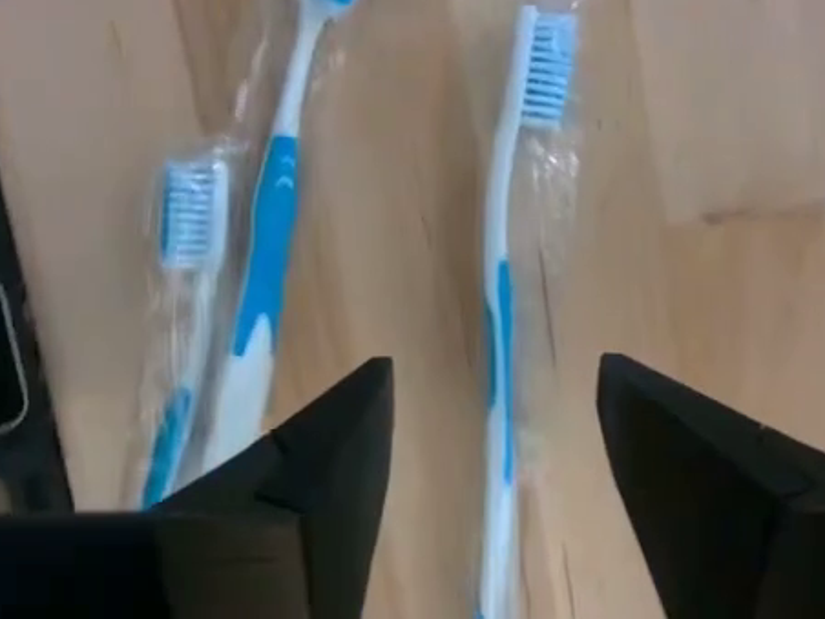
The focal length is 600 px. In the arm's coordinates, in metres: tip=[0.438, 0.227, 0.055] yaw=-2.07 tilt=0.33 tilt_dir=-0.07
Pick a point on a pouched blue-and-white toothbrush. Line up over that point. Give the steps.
Pouched blue-and-white toothbrush: pixel (192, 220)
Spot straight below the gripper: (518, 337)
Offset right in the image ~ -0.089 m
Offset up in the image ~ 0.032 m
Image right, in the arm's axes = (cos(yaw), sin(yaw)) = (cos(-2.07), sin(-2.07)) = (-0.479, -0.878)
Image up, in the arm's axes = (-sin(yaw), cos(yaw)) = (0.878, -0.479)
Move = offset right * image right + offset up * image up = -0.089 * (-0.479, -0.878) + 0.032 * (0.878, -0.479) = (0.071, 0.063) m
New position = tip + move = (0.438, 0.227) + (0.071, 0.063) = (0.509, 0.290) m
Distance to move = sqrt(0.071**2 + 0.063**2) = 0.095 m
Lined up to begin with (within 0.02 m)? 0.095 >= 0.02, so no
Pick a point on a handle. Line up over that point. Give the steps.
Handle: pixel (241, 406)
Spot straight below the gripper: (518, 337)
Offset right in the image ~ -0.079 m
Offset up in the image ~ -0.022 m
Image right, in the arm's axes = (cos(yaw), sin(yaw)) = (cos(-2.07), sin(-2.07)) = (-0.479, -0.878)
Image up, in the arm's axes = (-sin(yaw), cos(yaw)) = (0.878, -0.479)
Move = offset right * image right + offset up * image up = -0.079 * (-0.479, -0.878) + (-0.022) * (0.878, -0.479) = (0.019, 0.080) m
New position = tip + move = (0.438, 0.227) + (0.019, 0.080) = (0.457, 0.307) m
Distance to move = sqrt(0.019**2 + 0.080**2) = 0.082 m
Lined up to begin with (within 0.02 m)? 0.082 >= 0.02, so no
